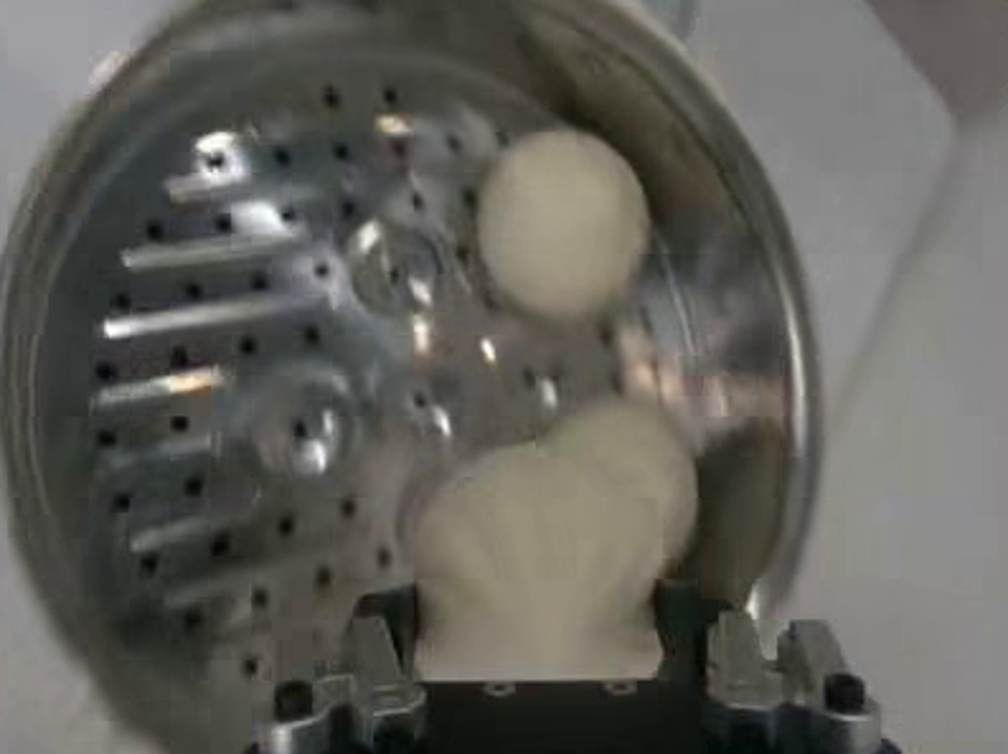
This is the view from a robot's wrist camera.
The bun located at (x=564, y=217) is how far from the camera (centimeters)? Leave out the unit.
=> 31.9
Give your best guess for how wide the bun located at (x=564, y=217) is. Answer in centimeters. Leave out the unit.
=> 6.9
